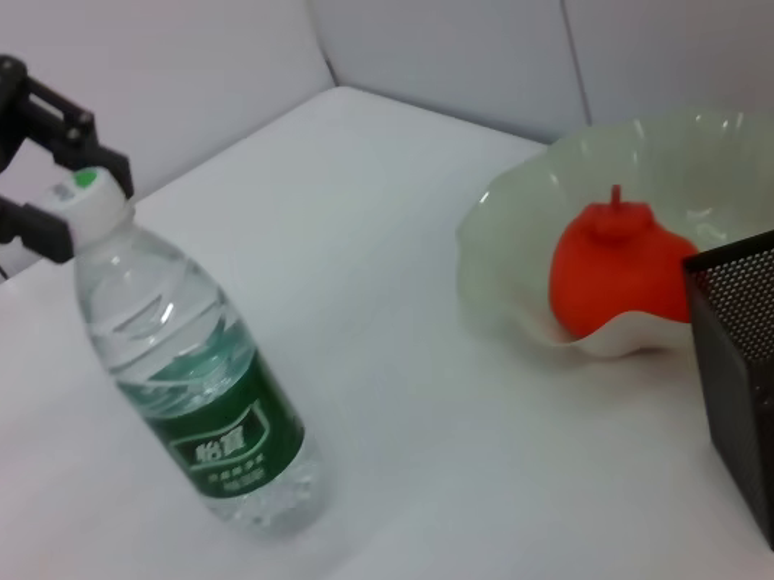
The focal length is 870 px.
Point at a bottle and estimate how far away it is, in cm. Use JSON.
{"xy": [172, 342], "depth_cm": 38.2}
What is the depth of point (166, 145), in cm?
91.2
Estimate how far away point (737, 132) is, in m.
0.539
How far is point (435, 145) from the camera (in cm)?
78.4
